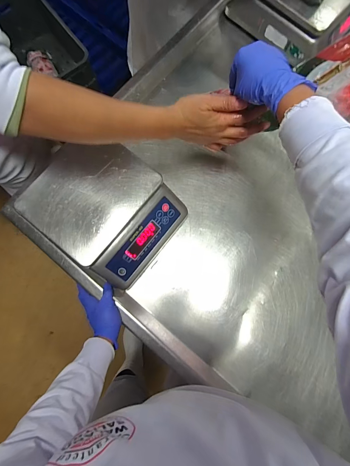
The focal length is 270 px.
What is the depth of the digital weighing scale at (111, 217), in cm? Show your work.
Endpoints: (54, 155), (164, 245)
Physical size ≈ 28.6 cm
Apparent size = √((164 − 54)² + (245 − 155)²) = 142 px
Distance from the camera = focal length × physical size / apparent size = 270 × 28.6 / 142 = 54.4 cm
